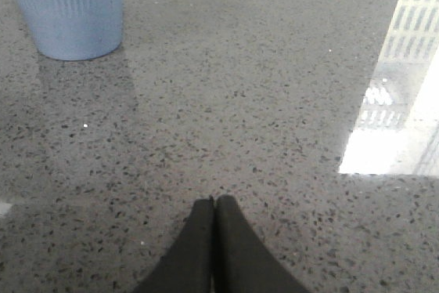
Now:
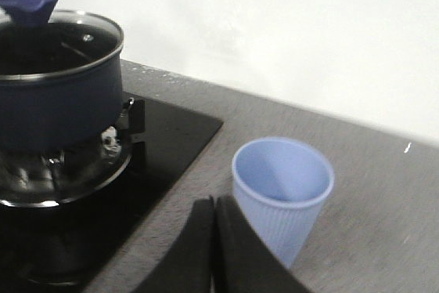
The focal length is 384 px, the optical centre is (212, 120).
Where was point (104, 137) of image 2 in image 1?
out of view
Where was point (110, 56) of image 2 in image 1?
out of view
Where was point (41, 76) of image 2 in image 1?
out of view
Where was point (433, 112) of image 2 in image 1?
out of view
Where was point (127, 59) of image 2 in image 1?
out of view
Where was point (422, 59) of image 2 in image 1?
out of view
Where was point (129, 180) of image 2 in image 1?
out of view
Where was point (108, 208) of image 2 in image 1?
out of view
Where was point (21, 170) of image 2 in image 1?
out of view
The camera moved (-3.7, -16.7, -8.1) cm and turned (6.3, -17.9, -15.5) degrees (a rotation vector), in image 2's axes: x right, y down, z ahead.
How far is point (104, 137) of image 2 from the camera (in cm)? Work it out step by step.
Match in image 1: out of view, so can't triangulate
Estimated depth ≈ 45.3 cm
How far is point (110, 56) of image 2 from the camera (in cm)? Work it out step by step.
Match in image 1: out of view, so can't triangulate
Estimated depth ≈ 36.3 cm
